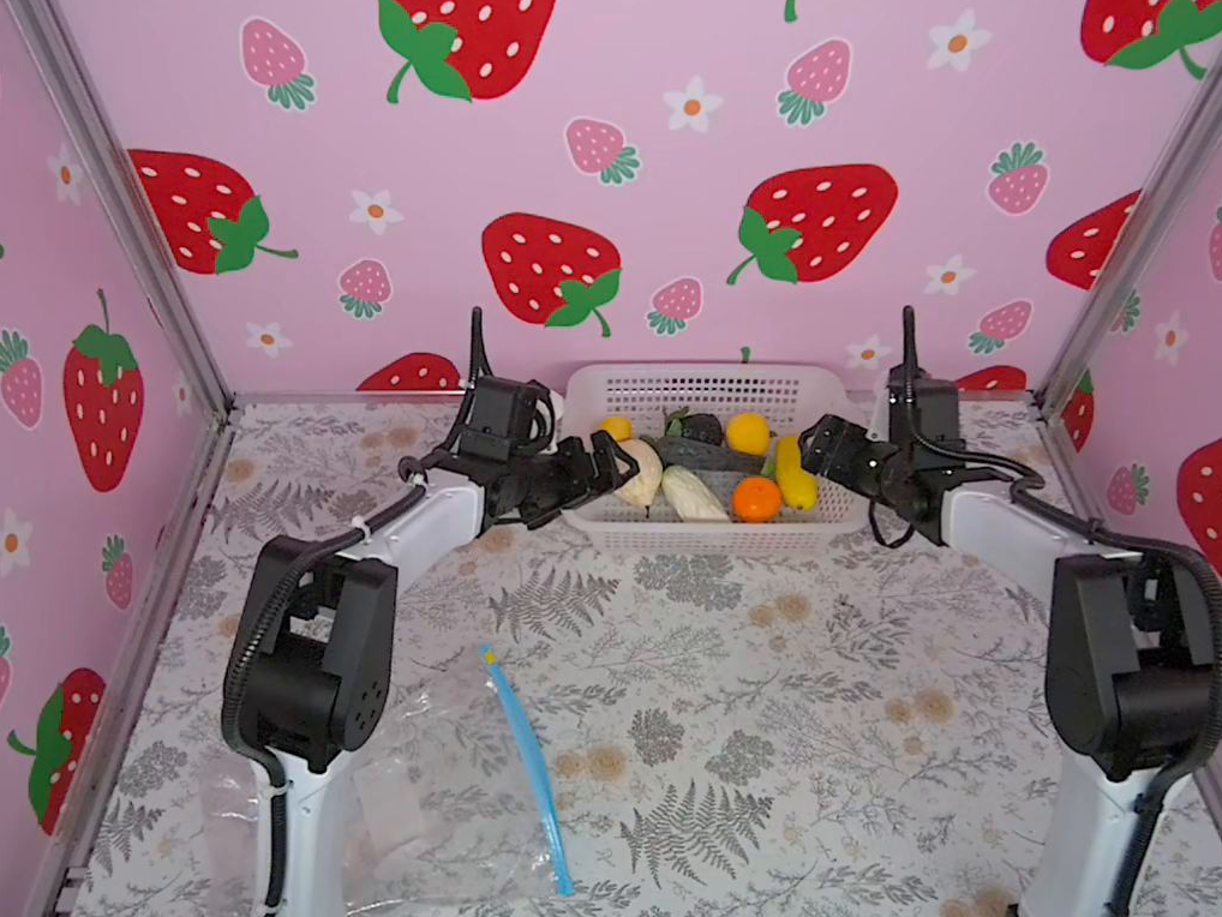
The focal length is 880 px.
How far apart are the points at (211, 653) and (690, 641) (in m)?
0.543
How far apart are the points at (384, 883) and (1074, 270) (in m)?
1.083
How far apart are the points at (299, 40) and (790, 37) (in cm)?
50.7
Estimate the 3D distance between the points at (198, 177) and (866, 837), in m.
1.018
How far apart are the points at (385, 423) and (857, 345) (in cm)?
66.3
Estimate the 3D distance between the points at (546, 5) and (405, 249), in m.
0.342
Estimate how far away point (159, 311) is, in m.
1.117
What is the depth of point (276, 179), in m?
1.015
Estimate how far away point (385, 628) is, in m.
0.587
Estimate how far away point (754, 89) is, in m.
0.949
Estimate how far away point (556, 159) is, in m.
1.006
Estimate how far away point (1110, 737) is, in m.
0.544
